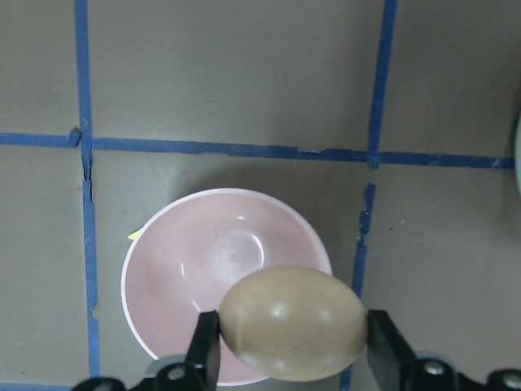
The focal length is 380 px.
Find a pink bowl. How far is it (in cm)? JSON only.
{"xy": [214, 236], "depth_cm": 32.0}
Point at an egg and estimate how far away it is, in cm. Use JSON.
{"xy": [294, 322], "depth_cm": 13.6}
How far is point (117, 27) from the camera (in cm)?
29.1
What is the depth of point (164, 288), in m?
0.308
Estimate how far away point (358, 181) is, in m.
0.319
